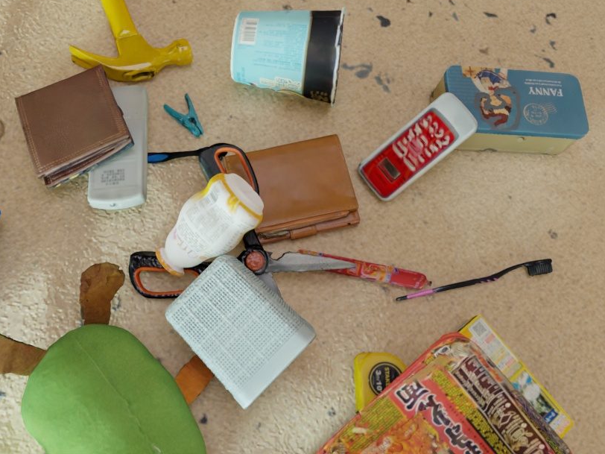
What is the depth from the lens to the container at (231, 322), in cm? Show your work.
Opposite edges: (191, 282), (283, 371)
True size across the view ≈ 11.8 cm
Apparent size = sqrt((283 - 191)^2 + (371 - 282)^2) = 128 px
Focal length ≈ 680 px
Depth = focal length * true size / apparent size = 680 * 11.8 / 128 = 62.7 cm
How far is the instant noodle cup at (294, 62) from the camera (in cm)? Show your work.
Opposite edges: (230, 56), (340, 56)
True size across the view ≈ 12.4 cm
Apparent size = 340 - 230 = 110 px
Depth = focal length * true size / apparent size = 680 * 12.4 / 110 = 76.7 cm
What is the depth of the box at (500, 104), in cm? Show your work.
Opposite edges: (431, 100), (585, 108)
True size across the view ≈ 18.2 cm
Apparent size = sqrt((585 - 431)^2 + (108 - 100)^2) = 154 px
Depth = focal length * true size / apparent size = 680 * 18.2 / 154 = 80.4 cm
